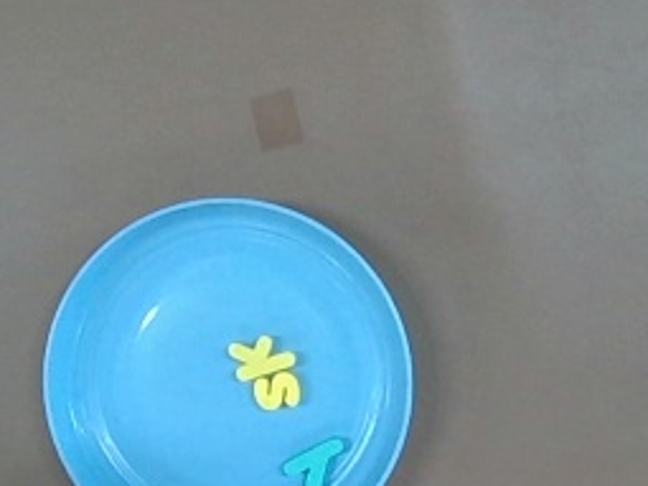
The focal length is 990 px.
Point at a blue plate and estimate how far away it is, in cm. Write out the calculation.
Position in the image: (212, 477)
Edge pixels: (44, 382), (412, 382)
Span in the image = 412 − 44 = 368 px
Physical span ≈ 19.8 cm
Distance from the camera = focal length × physical span ÷ span in the image = 990 × 19.8 ÷ 368 = 53.3 cm
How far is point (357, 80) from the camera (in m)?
0.535
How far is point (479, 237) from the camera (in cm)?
53.5
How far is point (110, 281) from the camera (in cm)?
53.4
